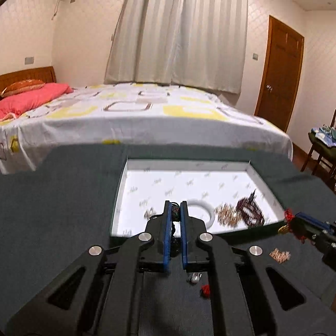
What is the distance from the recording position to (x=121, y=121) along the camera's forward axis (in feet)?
1.80

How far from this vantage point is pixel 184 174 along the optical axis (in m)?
0.39

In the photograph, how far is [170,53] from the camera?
4.822ft

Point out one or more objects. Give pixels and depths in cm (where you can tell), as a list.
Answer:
- green box (118,201): 27.3 cm
- pearl earring (195,278): 17.4 cm
- small red charm (205,289)
- gold pendant (283,229): 15.0 cm
- dark beaded cord (175,209)
- chair (334,154)

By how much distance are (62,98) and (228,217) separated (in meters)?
1.45

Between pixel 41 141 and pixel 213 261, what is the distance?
0.75 m

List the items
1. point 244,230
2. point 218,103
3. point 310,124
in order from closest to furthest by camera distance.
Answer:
point 244,230 < point 218,103 < point 310,124

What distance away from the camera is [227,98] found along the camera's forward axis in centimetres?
188.6

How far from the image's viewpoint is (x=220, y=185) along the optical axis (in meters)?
0.36

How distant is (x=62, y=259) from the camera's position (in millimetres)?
177

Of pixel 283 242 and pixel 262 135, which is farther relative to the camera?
pixel 262 135

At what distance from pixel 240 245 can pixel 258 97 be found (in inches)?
92.24

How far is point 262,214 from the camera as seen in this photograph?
266mm

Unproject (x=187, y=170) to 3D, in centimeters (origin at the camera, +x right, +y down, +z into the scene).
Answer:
(4.8, 0.7, 39.7)

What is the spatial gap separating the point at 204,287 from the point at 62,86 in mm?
1736

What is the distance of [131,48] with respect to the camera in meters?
1.43

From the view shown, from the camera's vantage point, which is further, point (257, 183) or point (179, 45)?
point (179, 45)

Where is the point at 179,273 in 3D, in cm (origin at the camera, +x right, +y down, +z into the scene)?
(1.5, 15.0, 19.0)
